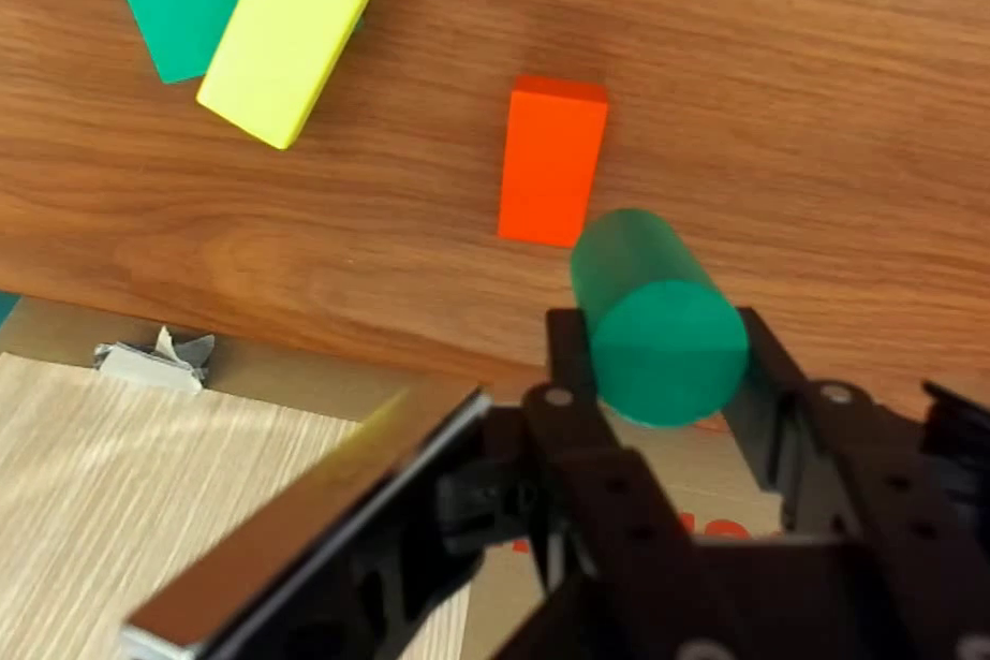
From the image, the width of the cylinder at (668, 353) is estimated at 2.7 cm.
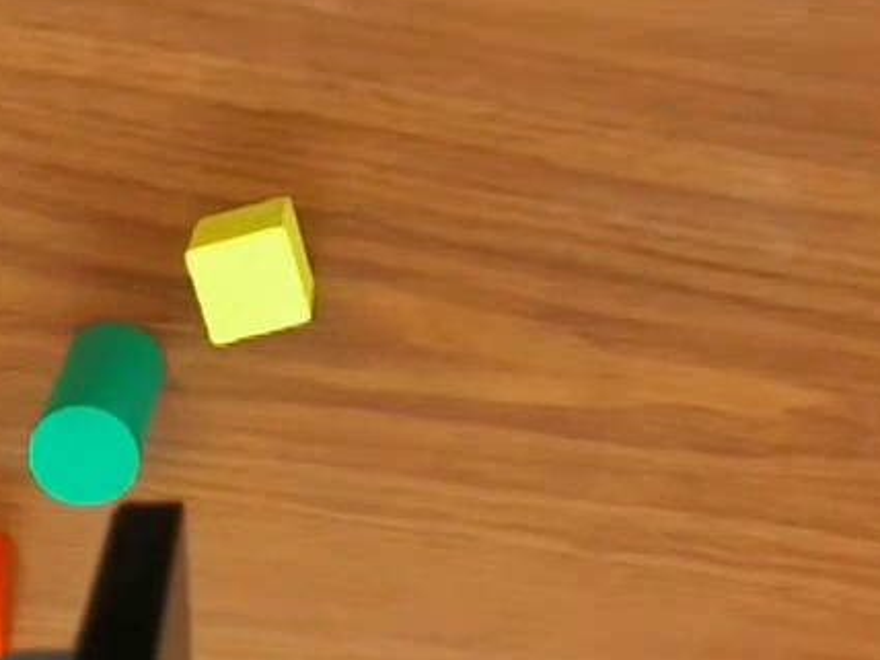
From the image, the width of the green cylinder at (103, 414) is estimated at 2.7 cm.
